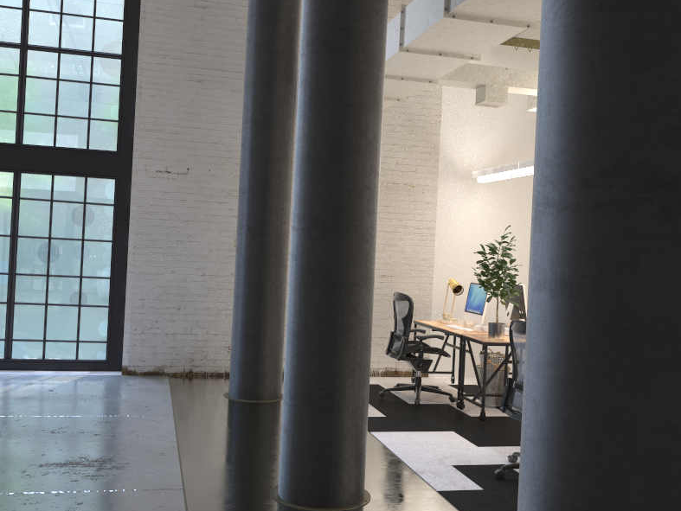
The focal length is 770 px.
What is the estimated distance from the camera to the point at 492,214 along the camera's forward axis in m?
9.58

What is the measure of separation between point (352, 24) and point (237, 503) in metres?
2.88

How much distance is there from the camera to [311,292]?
4.49 meters

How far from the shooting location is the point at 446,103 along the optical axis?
9.41 metres

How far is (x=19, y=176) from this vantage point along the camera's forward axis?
28.0 ft

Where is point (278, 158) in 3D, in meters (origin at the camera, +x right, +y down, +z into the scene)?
(-0.61, -0.95, 7.50)

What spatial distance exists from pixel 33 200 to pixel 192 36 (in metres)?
2.57

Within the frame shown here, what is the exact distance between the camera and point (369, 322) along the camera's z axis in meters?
4.63

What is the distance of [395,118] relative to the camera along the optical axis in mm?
9252

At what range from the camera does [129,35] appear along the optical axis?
344 inches

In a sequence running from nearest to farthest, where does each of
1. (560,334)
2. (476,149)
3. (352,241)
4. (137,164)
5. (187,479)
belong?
(560,334), (352,241), (187,479), (137,164), (476,149)

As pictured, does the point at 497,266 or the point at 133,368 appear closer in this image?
the point at 497,266

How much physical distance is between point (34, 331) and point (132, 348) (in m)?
1.14

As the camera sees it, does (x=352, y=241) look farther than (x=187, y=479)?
No

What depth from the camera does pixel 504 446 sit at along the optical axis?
20.2 feet

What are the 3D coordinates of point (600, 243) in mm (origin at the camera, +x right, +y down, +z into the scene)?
(520, -24, 1536)

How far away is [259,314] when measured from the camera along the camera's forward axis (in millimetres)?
7471

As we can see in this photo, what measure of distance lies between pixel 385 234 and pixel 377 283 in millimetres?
592

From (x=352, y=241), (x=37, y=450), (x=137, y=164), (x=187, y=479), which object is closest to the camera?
(x=352, y=241)

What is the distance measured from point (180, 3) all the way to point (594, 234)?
7.96 meters

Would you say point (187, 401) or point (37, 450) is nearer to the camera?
point (37, 450)

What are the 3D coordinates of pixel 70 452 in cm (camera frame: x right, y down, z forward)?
(-189, 138, 538)

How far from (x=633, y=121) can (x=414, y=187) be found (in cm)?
785
